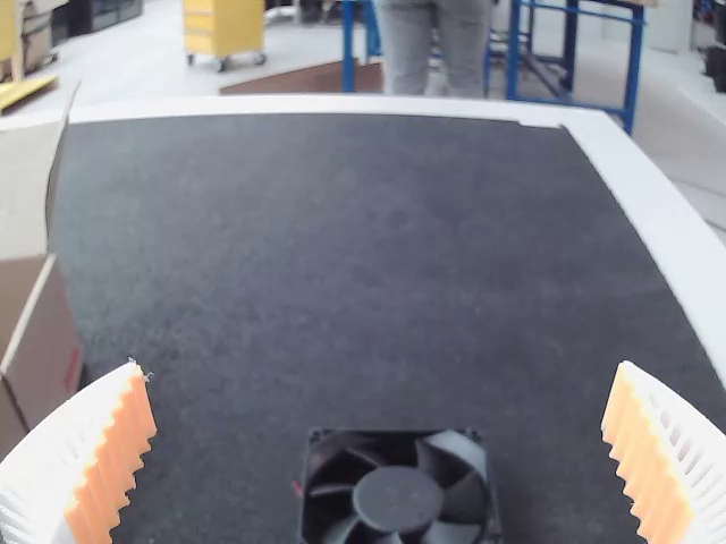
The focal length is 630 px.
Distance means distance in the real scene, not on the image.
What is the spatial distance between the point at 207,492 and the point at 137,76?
4655mm

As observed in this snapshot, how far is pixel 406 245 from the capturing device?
1.880 feet

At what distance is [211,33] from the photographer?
13.332 ft

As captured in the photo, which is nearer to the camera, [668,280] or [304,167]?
[668,280]

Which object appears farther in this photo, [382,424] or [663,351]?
[663,351]

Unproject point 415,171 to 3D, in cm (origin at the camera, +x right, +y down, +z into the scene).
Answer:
(5.3, -13.6, 73.8)

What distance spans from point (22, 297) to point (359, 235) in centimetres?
32.3

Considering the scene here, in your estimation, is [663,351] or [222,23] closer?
[663,351]

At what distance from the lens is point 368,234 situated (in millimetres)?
592

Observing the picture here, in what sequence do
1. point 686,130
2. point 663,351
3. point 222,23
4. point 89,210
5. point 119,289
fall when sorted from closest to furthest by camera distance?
point 663,351
point 119,289
point 89,210
point 686,130
point 222,23

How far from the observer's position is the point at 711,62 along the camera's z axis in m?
4.914

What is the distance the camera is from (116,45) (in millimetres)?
5788

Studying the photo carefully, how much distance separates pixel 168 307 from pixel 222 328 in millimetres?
58

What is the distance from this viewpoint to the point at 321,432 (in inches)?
12.77

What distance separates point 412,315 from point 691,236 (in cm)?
36.1

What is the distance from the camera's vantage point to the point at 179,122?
0.949m

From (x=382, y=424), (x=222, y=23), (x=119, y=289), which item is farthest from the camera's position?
(x=222, y=23)

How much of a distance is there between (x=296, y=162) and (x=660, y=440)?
700mm

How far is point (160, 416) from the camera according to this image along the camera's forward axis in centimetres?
36.9

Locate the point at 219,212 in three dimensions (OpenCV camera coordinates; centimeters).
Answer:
(-15.8, -7.6, 63.4)

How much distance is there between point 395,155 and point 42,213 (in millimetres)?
501

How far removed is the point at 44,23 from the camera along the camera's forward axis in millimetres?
4905

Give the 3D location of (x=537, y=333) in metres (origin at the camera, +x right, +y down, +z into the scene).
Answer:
(0.123, 0.036, 0.453)
